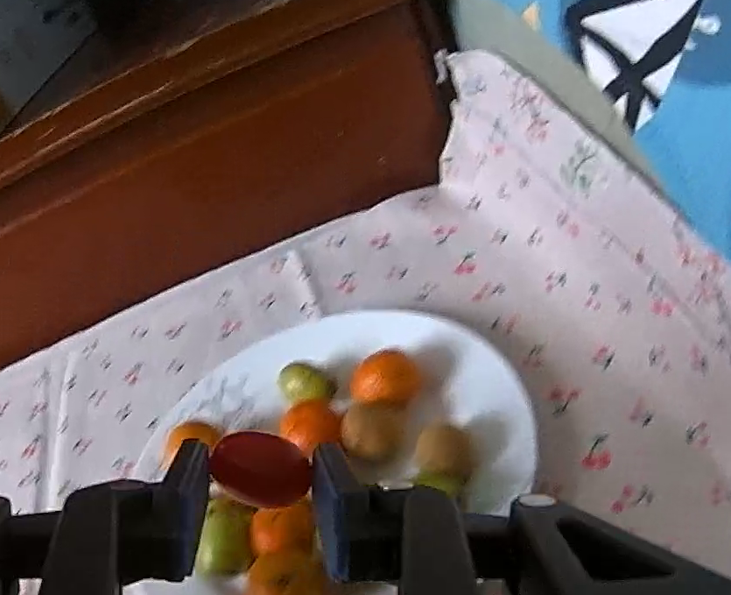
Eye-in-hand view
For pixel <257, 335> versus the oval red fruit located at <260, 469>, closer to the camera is the oval red fruit located at <260, 469>.
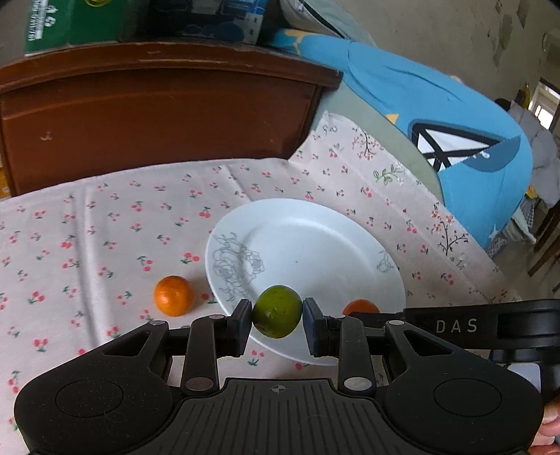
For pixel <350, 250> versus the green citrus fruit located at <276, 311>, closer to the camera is the green citrus fruit located at <276, 311>.
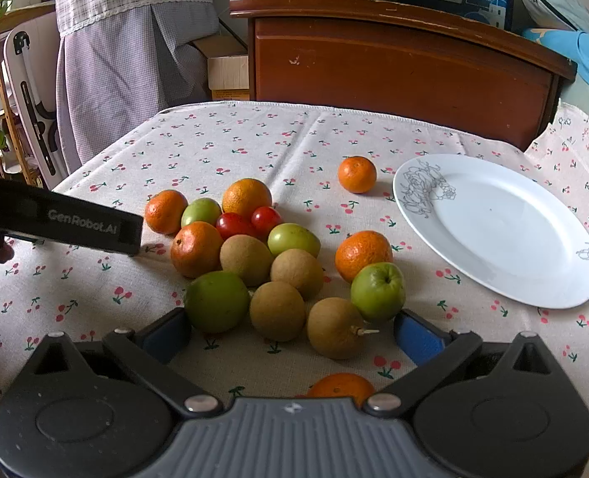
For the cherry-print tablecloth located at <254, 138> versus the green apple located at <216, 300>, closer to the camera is the green apple.
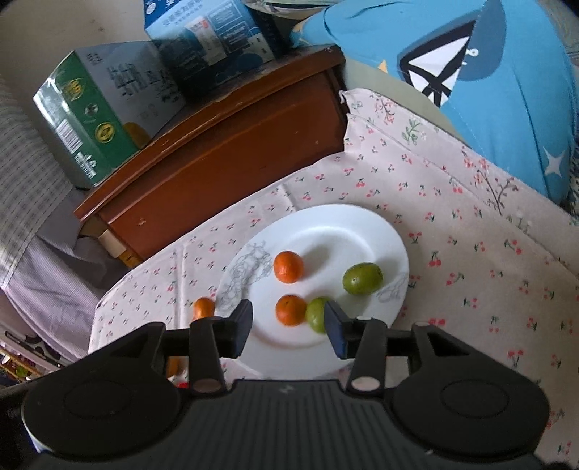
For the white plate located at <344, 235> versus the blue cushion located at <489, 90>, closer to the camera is the blue cushion.
